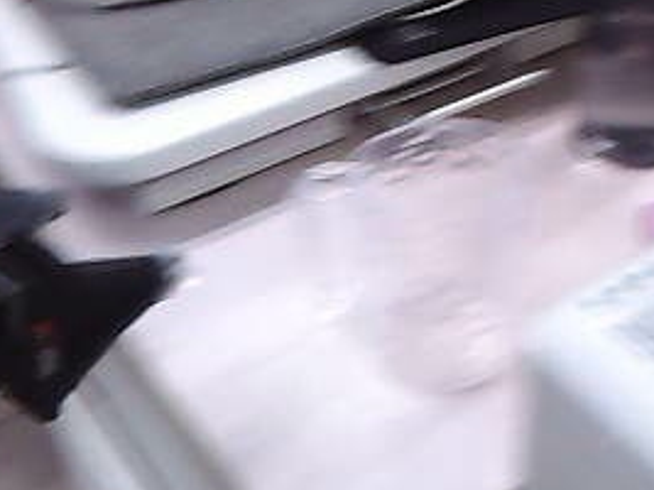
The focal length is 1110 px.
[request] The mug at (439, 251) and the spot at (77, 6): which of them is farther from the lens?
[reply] spot at (77, 6)
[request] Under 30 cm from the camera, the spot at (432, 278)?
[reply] No.
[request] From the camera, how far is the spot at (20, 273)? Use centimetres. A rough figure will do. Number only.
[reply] 40
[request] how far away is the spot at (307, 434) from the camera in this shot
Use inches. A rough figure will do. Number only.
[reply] 20
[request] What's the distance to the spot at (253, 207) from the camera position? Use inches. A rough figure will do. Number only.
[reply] 25
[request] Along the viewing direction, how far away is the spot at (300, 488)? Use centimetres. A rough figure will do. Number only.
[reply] 48
